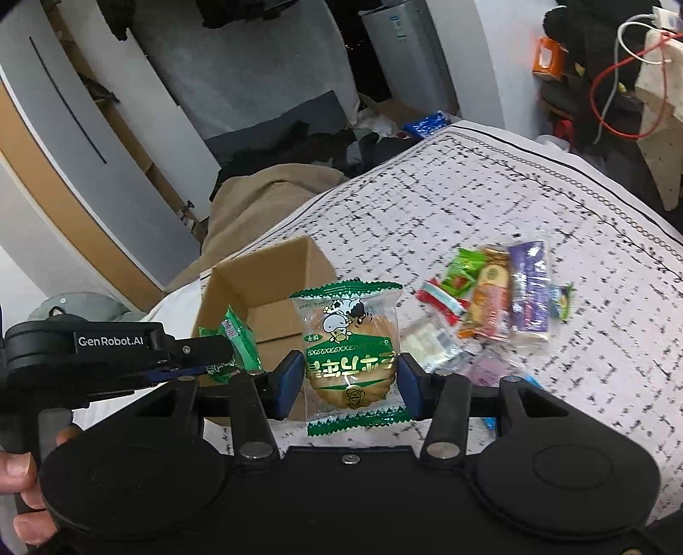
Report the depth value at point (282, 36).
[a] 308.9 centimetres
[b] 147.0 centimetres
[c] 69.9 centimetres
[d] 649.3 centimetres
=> [b] 147.0 centimetres
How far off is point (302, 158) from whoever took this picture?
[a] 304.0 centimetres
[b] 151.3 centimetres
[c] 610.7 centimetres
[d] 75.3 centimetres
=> [b] 151.3 centimetres
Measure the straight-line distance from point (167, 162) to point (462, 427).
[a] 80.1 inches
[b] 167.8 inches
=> [a] 80.1 inches
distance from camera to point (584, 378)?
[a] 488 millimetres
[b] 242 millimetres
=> [b] 242 millimetres
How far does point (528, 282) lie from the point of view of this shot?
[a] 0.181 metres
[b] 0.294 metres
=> [b] 0.294 metres
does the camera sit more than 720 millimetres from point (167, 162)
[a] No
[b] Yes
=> [b] Yes
